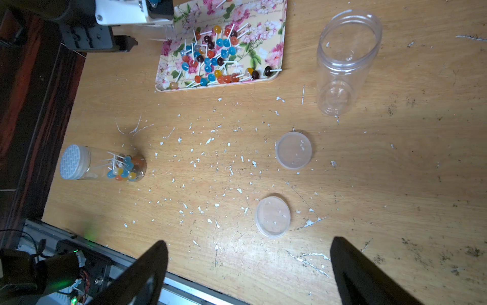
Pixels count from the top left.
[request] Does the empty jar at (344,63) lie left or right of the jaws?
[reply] right
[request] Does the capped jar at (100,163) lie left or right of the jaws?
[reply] left
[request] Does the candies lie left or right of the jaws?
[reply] left
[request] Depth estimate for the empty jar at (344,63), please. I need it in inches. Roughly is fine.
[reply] 6 inches
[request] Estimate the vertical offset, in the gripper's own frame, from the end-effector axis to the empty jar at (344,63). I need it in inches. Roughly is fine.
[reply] 3 inches up
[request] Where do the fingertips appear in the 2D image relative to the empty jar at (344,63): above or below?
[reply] below
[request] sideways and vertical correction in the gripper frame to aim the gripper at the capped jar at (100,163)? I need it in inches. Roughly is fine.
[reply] 11 inches to the left, then 3 inches down
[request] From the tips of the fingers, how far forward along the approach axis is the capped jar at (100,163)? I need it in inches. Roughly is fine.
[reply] 8 inches
